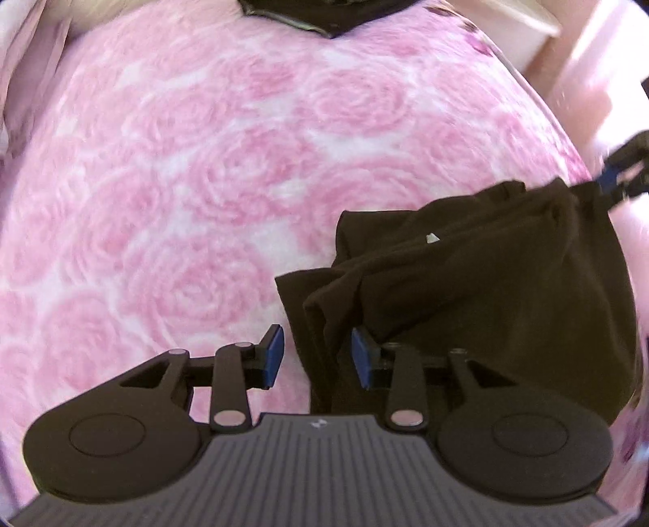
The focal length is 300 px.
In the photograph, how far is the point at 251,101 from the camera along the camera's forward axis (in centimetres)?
30.2

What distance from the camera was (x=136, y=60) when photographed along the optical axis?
0.355 meters

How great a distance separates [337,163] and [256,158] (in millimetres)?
78

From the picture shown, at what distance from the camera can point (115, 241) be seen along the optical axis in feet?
0.806

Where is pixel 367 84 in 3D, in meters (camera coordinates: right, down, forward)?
(0.056, -0.210, 0.312)

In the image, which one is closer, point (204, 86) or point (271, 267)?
point (271, 267)

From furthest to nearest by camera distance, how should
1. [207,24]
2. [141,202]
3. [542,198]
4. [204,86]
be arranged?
[207,24]
[204,86]
[141,202]
[542,198]

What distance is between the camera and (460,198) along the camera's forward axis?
0.771 ft

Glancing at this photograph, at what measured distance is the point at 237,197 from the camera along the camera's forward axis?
0.260m

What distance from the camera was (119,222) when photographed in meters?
0.253

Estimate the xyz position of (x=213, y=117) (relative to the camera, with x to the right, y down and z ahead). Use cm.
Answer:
(-11.9, -16.0, 29.5)

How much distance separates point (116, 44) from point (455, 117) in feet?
2.127

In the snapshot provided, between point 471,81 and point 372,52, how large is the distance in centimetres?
14.2

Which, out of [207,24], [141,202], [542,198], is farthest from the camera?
[207,24]

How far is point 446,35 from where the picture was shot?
0.365 metres

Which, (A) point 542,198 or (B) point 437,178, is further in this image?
(B) point 437,178

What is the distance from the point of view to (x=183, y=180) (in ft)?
0.874

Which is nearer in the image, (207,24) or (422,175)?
(422,175)

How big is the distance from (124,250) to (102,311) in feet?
0.206

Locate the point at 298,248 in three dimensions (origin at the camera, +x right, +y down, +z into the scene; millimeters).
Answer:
(-18, -10, 248)

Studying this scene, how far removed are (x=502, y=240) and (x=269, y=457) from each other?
185 millimetres

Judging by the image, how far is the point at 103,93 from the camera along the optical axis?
0.329 meters

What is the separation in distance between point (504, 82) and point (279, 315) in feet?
1.463
